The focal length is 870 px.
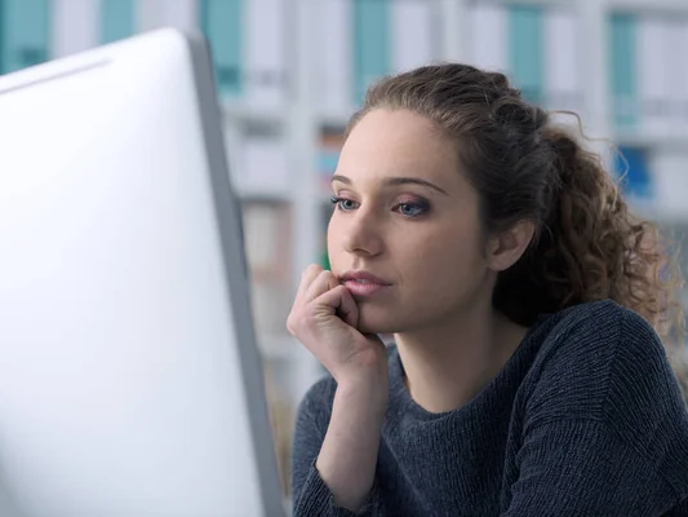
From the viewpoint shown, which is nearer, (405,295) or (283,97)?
(405,295)

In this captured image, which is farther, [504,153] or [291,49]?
[291,49]

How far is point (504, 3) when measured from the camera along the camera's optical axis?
9.01ft

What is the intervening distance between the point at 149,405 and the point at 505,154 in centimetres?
69

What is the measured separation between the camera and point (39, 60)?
98.9 inches

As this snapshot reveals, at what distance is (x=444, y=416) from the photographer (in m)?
1.14

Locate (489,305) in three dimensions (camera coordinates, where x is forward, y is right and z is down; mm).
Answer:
(1212, 203, 66)

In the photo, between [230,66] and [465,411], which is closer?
[465,411]

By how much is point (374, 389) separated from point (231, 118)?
69.3 inches

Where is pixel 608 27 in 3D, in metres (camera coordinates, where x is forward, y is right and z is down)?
(2.81, 0.85, -0.74)

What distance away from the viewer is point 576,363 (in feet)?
3.24

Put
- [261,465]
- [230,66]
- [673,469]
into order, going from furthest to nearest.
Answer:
[230,66] > [673,469] > [261,465]

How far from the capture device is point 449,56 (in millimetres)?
2675

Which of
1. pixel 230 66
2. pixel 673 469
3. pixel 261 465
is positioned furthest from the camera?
pixel 230 66

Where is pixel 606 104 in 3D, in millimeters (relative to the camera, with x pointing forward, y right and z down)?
(2758, 829, -488)

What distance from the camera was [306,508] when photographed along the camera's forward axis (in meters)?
0.99

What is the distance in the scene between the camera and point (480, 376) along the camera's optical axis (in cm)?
118

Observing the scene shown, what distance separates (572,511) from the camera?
887 millimetres

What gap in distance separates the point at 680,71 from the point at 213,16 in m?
1.50

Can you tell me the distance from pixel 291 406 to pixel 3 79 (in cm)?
210

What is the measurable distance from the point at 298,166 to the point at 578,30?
3.25ft

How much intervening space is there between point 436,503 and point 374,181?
444 mm

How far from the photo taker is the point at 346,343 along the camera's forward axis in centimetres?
100
